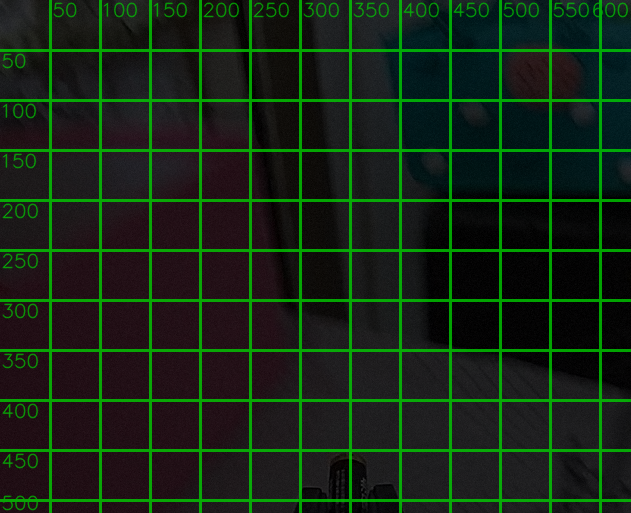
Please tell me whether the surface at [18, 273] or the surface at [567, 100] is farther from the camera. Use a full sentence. Of the surface at [18, 273] and the surface at [567, 100], the more remote from the camera is the surface at [567, 100].
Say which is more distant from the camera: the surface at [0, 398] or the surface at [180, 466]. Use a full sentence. Checking the surface at [0, 398] against the surface at [180, 466], the farther from the camera turns out to be the surface at [180, 466].
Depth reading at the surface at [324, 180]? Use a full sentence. The camera is separated from the surface at [324, 180] by 49.7 in.
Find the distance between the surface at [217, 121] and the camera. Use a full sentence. Along the camera's viewing axis, the surface at [217, 121] is 49.5 in out.
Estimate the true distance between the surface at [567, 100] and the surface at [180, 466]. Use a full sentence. The surface at [567, 100] and the surface at [180, 466] sit about 23.5 in from each other.
